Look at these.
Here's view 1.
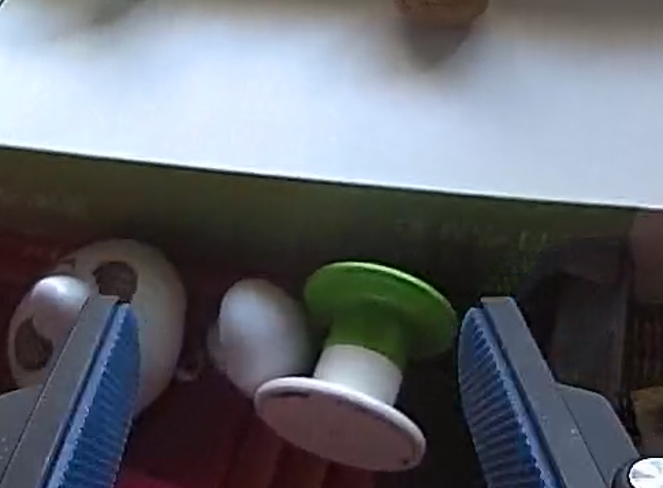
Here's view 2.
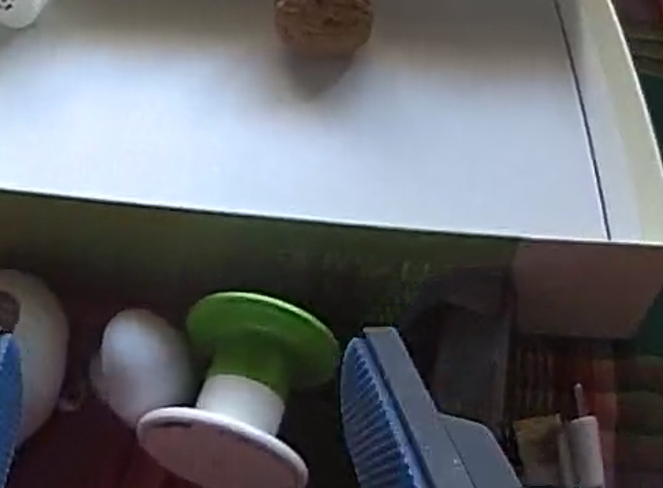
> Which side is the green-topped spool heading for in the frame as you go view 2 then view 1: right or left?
Right.
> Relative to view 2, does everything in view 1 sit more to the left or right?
Right.
